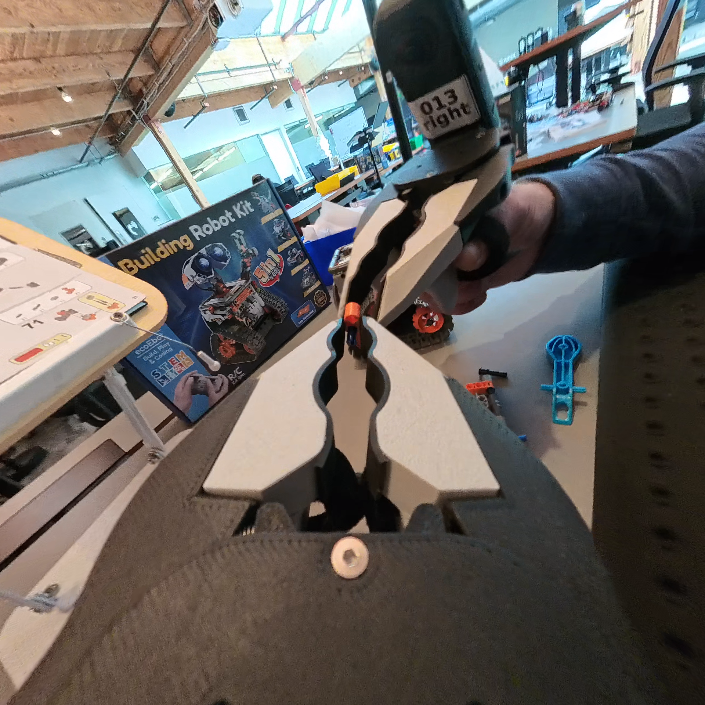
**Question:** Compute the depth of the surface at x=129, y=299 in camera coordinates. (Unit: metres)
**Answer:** roughly 0.290 m

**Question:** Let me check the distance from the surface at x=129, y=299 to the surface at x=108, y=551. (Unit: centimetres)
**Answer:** roughly 30.7 cm

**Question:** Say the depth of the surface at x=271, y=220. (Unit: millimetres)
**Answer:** roughly 470 mm

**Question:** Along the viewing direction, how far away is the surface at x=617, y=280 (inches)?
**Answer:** roughly 11.3 in

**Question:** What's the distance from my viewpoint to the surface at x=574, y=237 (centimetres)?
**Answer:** roughly 22.6 cm

